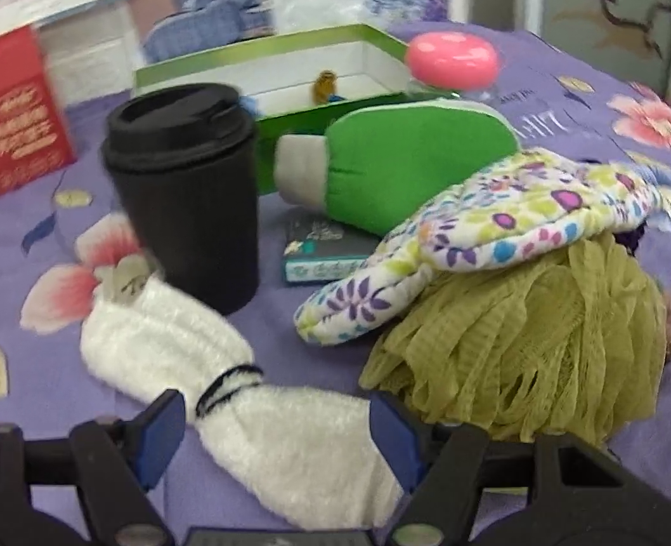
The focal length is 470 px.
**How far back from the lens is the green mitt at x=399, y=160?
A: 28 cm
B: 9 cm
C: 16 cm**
A

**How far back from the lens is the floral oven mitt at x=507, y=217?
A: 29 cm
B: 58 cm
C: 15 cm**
C

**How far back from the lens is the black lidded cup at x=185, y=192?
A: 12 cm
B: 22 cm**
B

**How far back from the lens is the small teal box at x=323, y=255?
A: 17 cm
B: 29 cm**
B

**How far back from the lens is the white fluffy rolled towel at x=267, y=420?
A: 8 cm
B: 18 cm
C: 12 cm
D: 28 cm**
B

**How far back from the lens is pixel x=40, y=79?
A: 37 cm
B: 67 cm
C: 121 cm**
A

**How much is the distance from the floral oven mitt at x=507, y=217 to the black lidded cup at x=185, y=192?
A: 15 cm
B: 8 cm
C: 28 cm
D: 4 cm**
A

